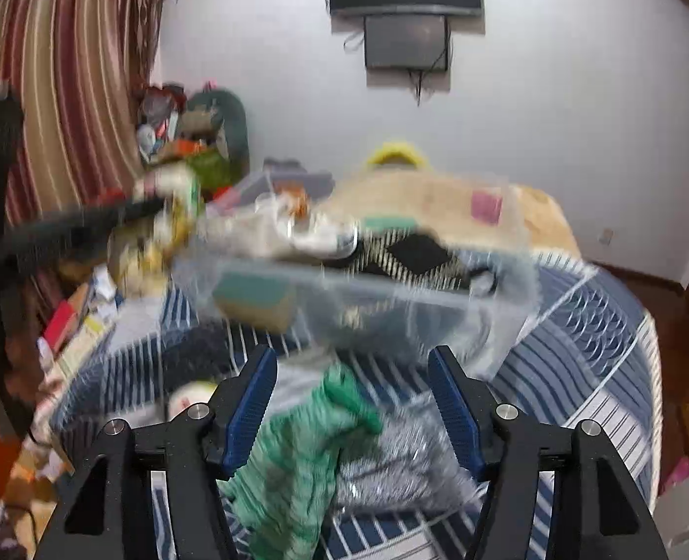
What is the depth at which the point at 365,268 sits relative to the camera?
0.225 metres

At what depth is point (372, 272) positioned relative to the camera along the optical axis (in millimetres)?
220

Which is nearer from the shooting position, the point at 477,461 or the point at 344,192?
the point at 477,461

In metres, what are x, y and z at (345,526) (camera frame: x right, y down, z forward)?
(0.000, 0.131, 0.123)

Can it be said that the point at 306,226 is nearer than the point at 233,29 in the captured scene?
Yes

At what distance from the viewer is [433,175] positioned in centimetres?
73.9

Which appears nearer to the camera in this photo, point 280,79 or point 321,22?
point 321,22

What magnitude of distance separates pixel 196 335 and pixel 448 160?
1.488 m

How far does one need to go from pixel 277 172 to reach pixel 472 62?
135.7cm

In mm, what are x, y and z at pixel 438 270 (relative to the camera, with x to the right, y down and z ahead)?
(66, -6, 208)

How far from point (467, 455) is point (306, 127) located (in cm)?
173.4

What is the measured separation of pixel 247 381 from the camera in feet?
0.291

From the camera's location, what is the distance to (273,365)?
110 mm

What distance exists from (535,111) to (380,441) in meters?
1.589

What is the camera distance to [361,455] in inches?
5.22

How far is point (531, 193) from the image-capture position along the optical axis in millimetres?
719

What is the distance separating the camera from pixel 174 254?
0.155 metres

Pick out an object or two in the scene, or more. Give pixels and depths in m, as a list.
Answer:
- bin (359, 296): 0.162 m
- blue wave-patterned bedspread (596, 355): 0.160 m
- grey speckled pouch (398, 464): 0.128 m
- green knit doll (300, 464): 0.120 m
- green-and-tan sponge (256, 301): 0.206 m
